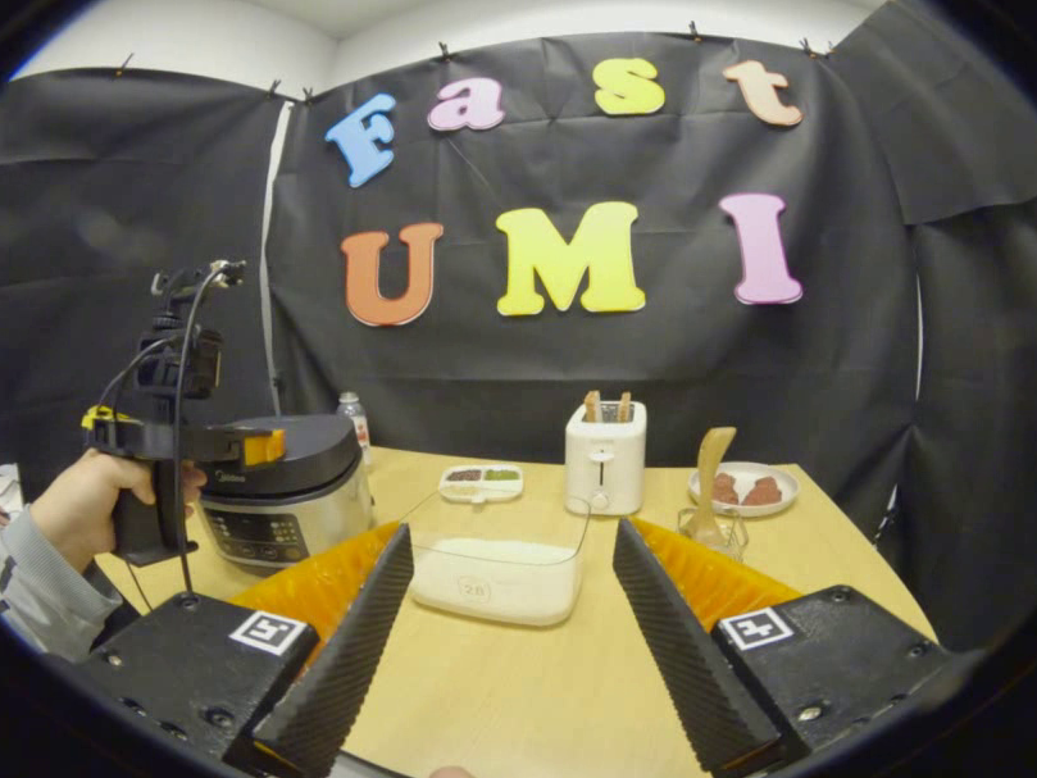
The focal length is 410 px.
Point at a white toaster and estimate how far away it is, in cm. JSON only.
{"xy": [600, 444], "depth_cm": 61.0}
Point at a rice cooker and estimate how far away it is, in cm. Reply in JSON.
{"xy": [287, 508], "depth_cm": 39.4}
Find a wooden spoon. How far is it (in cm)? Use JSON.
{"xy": [703, 529], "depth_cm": 37.6}
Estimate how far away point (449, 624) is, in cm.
36.0
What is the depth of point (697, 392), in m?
0.864
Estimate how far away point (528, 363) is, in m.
0.987
